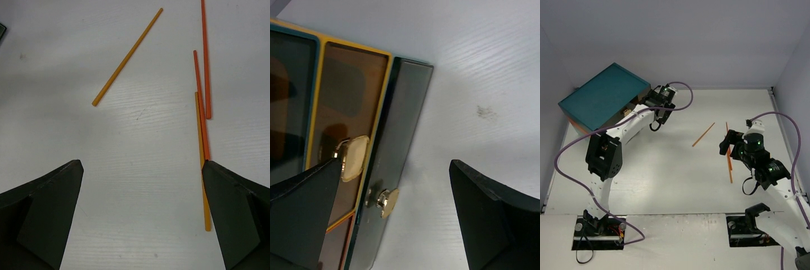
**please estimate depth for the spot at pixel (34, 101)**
40.6 centimeters

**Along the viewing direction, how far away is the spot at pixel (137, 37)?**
35.2 centimeters

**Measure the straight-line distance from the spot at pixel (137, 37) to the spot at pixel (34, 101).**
21.7 centimeters

